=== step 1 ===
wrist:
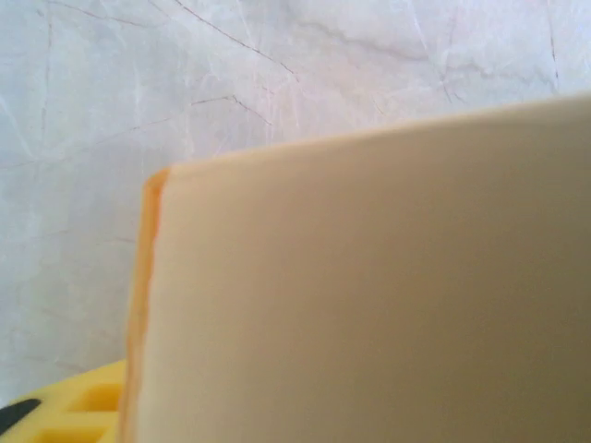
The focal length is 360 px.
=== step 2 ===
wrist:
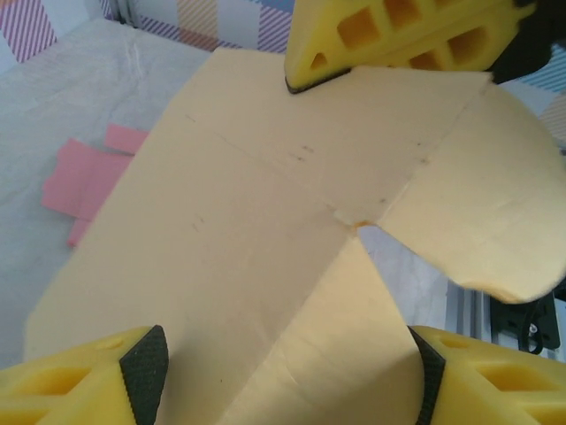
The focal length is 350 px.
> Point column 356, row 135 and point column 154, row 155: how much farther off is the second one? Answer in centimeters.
Approximately 7.0 centimeters.
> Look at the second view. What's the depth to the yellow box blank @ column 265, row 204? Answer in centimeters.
Approximately 9.2 centimeters.
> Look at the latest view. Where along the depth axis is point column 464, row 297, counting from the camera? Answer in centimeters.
Approximately 40.6 centimeters.
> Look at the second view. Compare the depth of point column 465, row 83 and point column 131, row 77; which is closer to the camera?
Point column 465, row 83.
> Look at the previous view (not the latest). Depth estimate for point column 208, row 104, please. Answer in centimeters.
Approximately 9.2 centimeters.
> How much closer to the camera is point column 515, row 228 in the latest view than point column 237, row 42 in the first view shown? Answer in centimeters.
2.6 centimeters.
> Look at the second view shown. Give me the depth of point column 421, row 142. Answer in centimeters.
Approximately 7.4 centimeters.
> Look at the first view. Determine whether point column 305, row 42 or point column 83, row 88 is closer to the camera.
Point column 83, row 88.
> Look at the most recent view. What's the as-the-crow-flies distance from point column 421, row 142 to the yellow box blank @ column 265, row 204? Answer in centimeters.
Approximately 4.1 centimeters.
